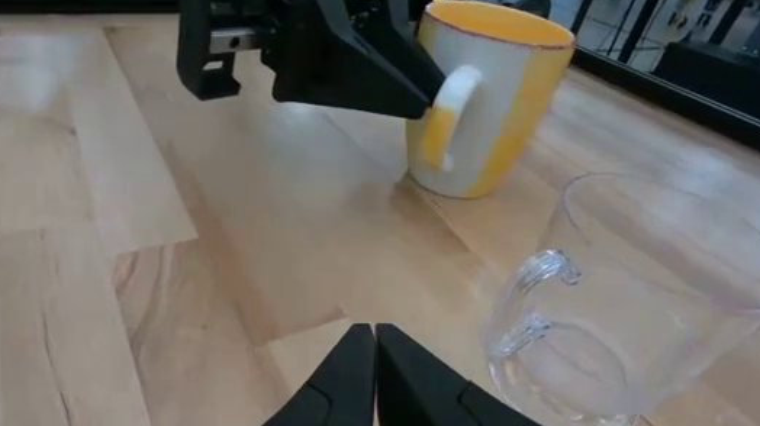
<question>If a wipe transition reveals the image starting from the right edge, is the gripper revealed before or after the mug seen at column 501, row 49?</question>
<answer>After</answer>
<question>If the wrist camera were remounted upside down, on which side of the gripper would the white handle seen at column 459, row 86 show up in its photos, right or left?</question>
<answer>Left</answer>
